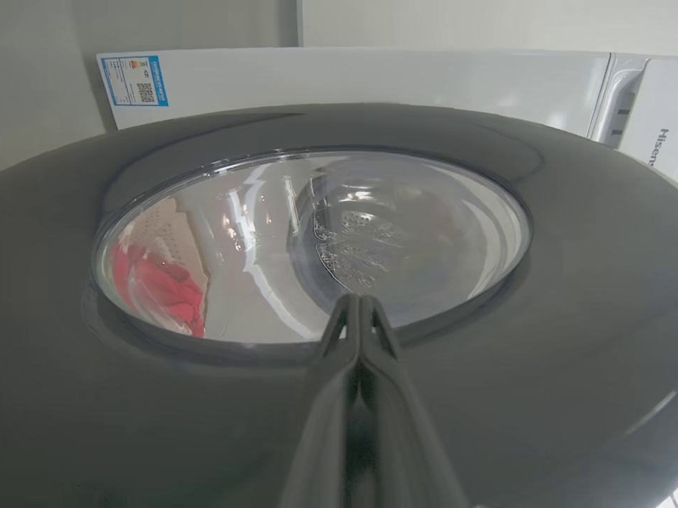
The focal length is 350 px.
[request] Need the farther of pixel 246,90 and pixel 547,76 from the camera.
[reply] pixel 246,90
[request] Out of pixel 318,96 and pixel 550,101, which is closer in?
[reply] pixel 550,101
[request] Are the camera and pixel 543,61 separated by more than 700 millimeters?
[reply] no
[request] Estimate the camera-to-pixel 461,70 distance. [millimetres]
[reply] 343 millimeters
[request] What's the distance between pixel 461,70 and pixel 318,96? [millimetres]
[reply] 163 millimeters
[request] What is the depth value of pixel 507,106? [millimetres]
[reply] 335 millimeters
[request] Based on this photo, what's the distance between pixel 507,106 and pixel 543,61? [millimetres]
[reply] 49 millimeters
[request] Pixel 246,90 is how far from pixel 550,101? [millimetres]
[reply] 346 millimeters
